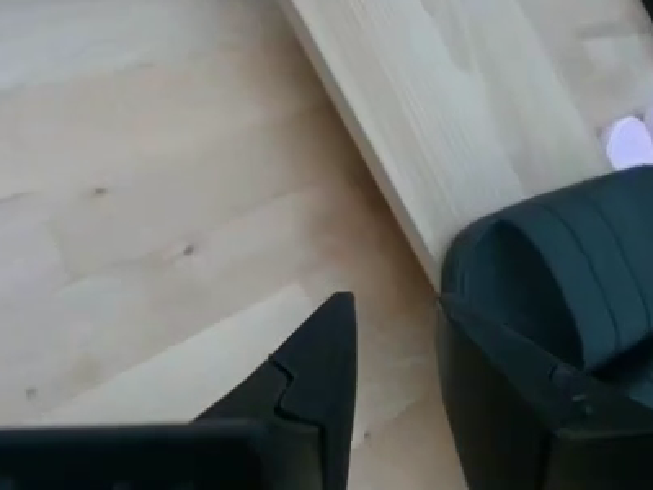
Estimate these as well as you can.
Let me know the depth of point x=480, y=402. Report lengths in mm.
80 mm, roughly.
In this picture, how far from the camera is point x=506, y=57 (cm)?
35.8 cm.
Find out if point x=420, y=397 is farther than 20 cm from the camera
yes
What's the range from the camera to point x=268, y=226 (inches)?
About 11.6 in.
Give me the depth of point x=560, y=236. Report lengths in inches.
Estimated at 10.3 in.
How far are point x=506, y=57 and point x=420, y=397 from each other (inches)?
Roughly 9.3 in.
